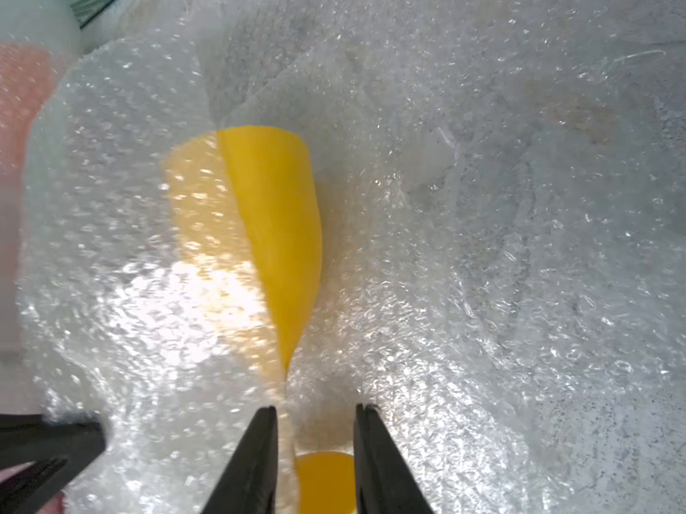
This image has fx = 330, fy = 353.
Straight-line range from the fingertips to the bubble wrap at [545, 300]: 145 millimeters.
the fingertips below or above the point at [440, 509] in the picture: Above.
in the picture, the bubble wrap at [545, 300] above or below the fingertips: Above.
